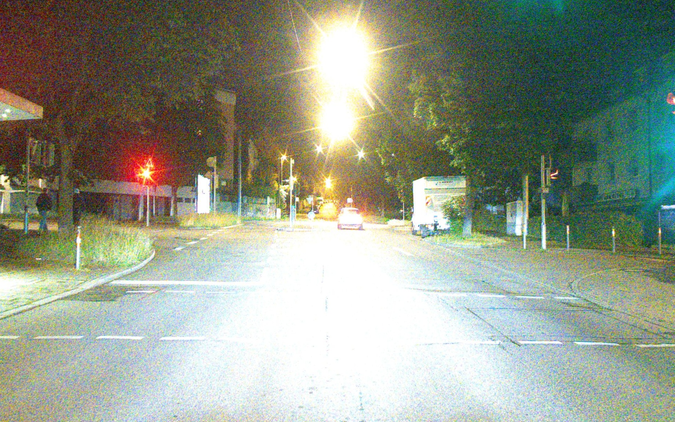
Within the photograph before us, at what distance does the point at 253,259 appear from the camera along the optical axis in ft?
60.6

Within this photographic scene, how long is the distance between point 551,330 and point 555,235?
72.8 ft

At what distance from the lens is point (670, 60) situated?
3577cm

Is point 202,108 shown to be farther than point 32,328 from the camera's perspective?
Yes

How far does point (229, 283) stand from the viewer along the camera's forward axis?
12.7 metres

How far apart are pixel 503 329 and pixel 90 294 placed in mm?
7115

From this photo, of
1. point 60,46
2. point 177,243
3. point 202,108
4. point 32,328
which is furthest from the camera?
point 202,108

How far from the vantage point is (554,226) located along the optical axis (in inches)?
1141

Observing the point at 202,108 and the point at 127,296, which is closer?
the point at 127,296

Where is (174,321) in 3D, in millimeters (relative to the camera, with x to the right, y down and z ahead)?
(-2188, 1410, 8493)

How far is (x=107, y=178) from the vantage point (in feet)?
161

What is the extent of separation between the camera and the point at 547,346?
7190 mm

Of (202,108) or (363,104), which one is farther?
(202,108)

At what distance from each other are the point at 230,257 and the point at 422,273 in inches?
252

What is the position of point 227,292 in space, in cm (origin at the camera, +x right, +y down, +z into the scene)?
(-198, 140, 1137)

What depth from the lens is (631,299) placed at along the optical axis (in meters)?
10.8

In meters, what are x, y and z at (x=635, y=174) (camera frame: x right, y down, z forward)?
(18.51, -2.15, 38.92)

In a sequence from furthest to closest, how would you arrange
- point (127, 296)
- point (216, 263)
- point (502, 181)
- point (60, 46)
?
1. point (502, 181)
2. point (216, 263)
3. point (60, 46)
4. point (127, 296)

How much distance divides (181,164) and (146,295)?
3913 centimetres

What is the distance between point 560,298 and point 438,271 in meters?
4.96

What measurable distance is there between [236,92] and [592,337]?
69.2m

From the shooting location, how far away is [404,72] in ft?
140

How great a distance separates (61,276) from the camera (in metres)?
12.6
